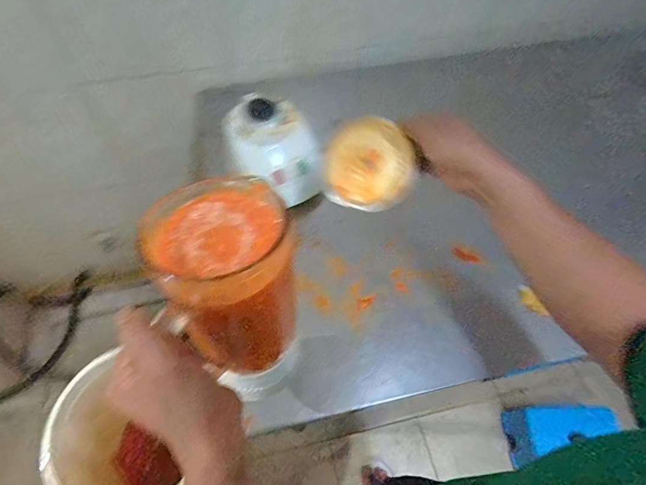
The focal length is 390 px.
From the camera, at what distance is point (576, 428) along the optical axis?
1184mm

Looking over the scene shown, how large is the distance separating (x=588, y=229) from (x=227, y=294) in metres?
0.35

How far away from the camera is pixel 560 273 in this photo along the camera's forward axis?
0.45 meters

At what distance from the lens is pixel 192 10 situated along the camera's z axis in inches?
32.61

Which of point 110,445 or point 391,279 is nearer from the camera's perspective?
point 391,279

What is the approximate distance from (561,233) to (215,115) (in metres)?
0.82

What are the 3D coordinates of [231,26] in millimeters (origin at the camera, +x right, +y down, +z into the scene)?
(-197, -462, 837)

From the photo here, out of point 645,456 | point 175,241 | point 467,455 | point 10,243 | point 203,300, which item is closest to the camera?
point 203,300

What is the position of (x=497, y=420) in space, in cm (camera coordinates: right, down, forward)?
(56.6, 57.8, 127.2)

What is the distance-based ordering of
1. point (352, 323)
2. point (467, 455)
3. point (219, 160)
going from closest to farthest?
point (352, 323), point (219, 160), point (467, 455)

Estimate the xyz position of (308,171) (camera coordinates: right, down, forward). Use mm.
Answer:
(-24, -118, 649)

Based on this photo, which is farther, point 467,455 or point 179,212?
point 467,455

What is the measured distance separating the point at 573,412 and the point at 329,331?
104.1 centimetres

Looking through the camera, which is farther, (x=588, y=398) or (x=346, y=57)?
(x=588, y=398)

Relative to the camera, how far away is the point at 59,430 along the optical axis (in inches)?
33.35

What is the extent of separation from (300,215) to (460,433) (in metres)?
1.04

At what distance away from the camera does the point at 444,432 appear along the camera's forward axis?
1.29 metres

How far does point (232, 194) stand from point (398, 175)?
0.786 feet

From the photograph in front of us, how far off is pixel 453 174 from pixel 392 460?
45.06 inches

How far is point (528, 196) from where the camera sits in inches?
15.77

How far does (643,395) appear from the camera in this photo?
0.37 m

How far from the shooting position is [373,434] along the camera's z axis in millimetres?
1297

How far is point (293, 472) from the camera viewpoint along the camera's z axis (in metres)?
1.24
